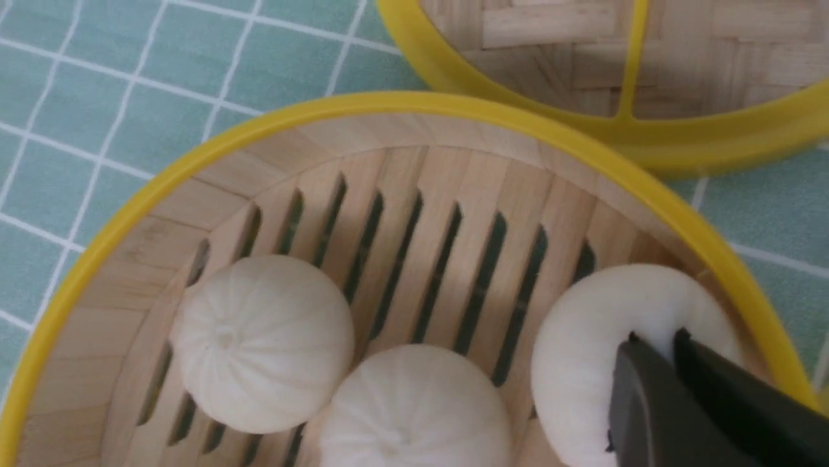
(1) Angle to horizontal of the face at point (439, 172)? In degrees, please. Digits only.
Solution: 7
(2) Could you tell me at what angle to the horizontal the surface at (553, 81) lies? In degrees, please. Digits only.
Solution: 5
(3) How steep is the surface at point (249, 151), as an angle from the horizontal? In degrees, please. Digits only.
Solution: 85
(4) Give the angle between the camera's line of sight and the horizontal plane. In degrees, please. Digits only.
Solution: 69
